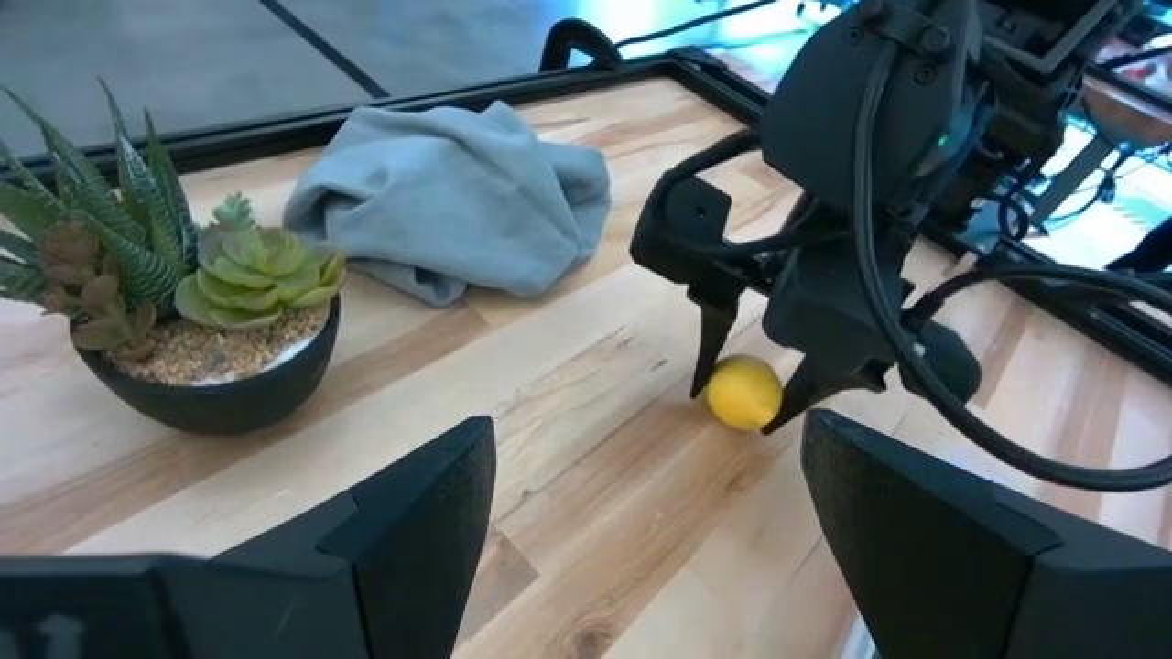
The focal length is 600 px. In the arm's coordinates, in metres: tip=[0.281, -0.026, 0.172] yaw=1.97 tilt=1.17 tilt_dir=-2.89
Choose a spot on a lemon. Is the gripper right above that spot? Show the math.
Lemon: pixel (744, 396)
Where the gripper would land: below the image
Gap right in the image: about 0.126 m
Gap up in the image: about 0.153 m
Image right, in the arm's axes = (cos(yaw), sin(yaw)) = (cos(1.97), sin(1.97)) = (-0.389, 0.921)
Image up, in the arm's axes = (-sin(yaw), cos(yaw)) = (-0.921, -0.389)
Move = gap right * image right + gap up * image up = 0.126 * (-0.389, 0.921) + 0.153 * (-0.921, -0.389) = (-0.190, 0.057) m
Target = tip + move = (0.281, -0.026) + (-0.190, 0.057) = (0.091, 0.031) m
Distance to move = sqrt((-0.190)^2 + 0.057^2) = 0.198 m
Lined up (within 0.02 m)? 0.198 >= 0.02, so no
